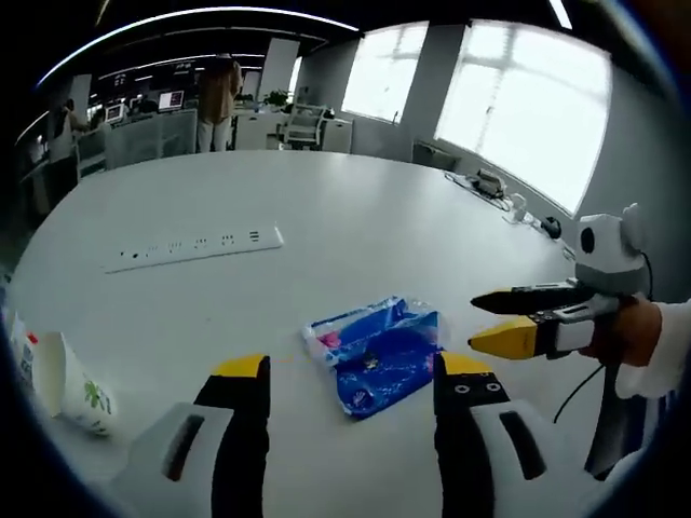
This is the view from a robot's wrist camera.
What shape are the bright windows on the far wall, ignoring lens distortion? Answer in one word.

Rectangular

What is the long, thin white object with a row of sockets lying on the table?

A power strip

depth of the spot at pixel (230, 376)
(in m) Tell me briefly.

Maybe 0.073 m.

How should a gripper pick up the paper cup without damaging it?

Grip it gently around the sides so the thin paper doesn't get crushed.

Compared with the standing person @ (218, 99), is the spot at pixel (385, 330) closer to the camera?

yes

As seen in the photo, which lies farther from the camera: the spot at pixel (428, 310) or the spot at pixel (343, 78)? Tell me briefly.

Farther: the spot at pixel (343, 78)

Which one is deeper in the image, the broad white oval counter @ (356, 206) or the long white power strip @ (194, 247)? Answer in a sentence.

My answer is the broad white oval counter.

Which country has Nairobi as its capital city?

Kenya

